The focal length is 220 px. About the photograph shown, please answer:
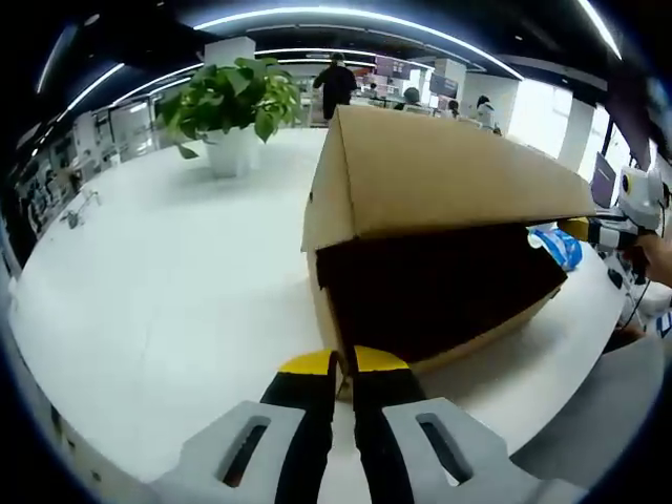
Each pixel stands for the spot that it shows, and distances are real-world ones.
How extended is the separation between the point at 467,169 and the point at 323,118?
2952mm

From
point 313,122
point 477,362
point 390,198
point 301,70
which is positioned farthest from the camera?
point 301,70

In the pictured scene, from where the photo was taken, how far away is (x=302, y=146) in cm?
69.2

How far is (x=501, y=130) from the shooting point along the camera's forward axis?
374.8 cm

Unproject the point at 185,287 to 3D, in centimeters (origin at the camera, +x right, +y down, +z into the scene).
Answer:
(-20.6, 4.8, 23.1)

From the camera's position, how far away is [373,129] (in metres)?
0.086

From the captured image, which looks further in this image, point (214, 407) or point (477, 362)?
point (477, 362)

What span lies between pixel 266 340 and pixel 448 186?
8.04 inches

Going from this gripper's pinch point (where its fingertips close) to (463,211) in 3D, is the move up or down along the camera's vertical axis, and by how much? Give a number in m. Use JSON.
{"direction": "up", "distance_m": 0.067}

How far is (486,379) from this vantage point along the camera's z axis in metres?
0.171

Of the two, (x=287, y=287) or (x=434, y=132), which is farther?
(x=287, y=287)

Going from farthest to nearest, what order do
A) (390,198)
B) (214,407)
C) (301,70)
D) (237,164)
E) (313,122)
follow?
(301,70), (313,122), (237,164), (214,407), (390,198)

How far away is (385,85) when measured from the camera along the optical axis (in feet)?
8.953

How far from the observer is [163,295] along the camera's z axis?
8.44 inches

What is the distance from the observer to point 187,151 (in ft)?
1.436

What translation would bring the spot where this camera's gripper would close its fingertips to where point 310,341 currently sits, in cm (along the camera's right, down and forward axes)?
(-3.1, 4.0, 8.0)

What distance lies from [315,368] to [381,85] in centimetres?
376.0

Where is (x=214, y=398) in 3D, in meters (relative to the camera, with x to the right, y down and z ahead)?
(-0.118, 0.135, 0.143)

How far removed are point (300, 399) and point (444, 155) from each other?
0.392 feet

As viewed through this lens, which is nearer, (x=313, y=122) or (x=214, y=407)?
(x=214, y=407)

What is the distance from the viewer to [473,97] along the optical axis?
4.202 metres

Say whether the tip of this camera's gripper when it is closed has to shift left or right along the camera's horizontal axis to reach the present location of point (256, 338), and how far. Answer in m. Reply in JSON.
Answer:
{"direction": "left", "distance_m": 0.085}

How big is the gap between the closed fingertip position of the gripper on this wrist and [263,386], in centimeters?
10.8

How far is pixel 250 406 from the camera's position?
2.20 inches

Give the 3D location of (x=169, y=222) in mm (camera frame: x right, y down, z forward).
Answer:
(-340, -54, 331)

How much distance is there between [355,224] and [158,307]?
0.284 meters

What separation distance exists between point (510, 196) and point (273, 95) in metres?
0.537
